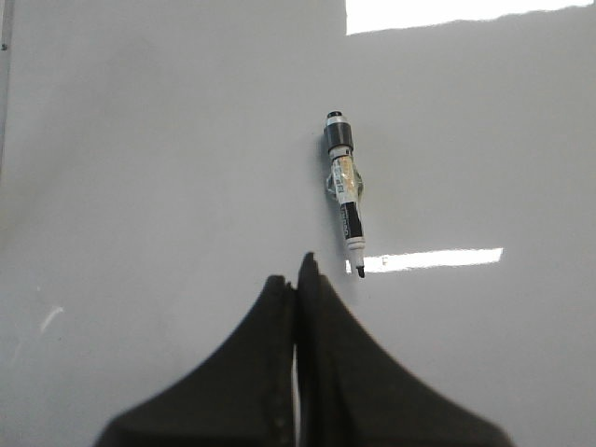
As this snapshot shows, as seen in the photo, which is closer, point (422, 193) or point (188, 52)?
point (422, 193)

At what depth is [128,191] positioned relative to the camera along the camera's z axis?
1.282ft

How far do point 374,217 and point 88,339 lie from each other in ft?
0.816

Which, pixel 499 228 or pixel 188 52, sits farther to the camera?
pixel 188 52

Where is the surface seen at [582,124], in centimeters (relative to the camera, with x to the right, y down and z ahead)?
(23.7, -8.2, 38.0)

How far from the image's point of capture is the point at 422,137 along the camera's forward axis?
38.7 cm

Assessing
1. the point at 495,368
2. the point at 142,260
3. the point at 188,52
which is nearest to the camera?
the point at 495,368

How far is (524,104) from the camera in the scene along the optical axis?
38.6 centimetres

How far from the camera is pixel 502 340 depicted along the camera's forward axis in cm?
35.4

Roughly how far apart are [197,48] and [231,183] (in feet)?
0.433

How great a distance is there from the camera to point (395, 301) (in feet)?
1.195

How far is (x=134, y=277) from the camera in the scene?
1.240ft

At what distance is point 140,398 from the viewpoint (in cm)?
36.2

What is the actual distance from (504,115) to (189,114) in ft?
0.887

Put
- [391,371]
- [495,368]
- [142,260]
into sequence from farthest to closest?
[142,260] > [495,368] > [391,371]

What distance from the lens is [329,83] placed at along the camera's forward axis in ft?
1.312

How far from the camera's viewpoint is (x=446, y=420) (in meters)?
0.063

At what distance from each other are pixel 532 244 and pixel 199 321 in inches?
10.68

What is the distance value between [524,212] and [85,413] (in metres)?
0.379

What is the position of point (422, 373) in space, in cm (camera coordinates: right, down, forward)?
(9.5, 11.4, 35.4)

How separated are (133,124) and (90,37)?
9.8 centimetres

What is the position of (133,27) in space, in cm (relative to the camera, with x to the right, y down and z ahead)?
(-15.2, -18.1, 42.0)
